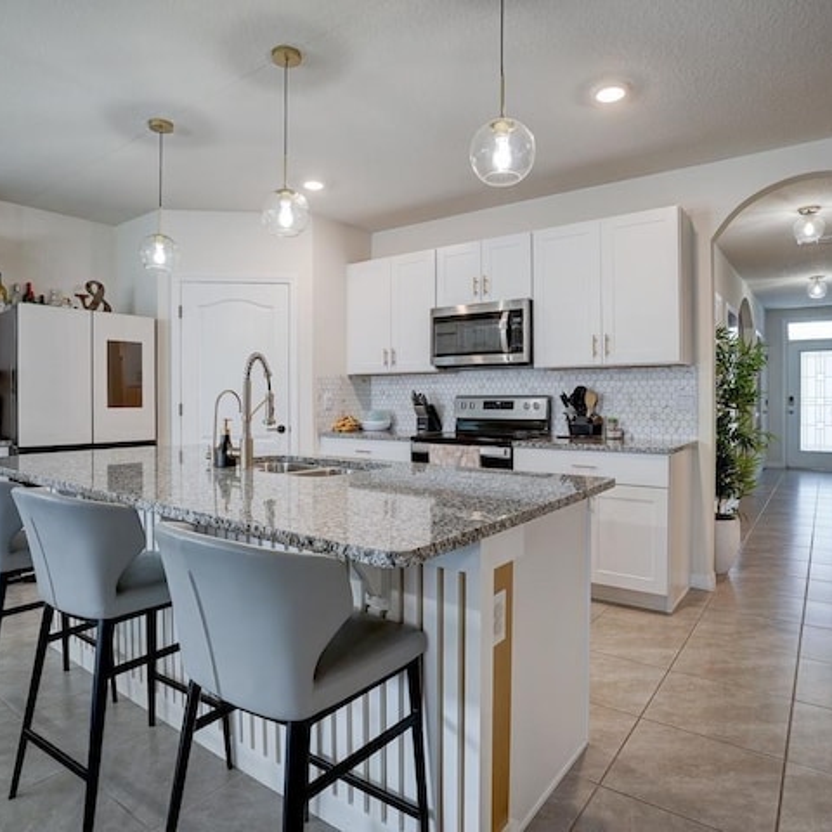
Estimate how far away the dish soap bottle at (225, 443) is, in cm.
249.6
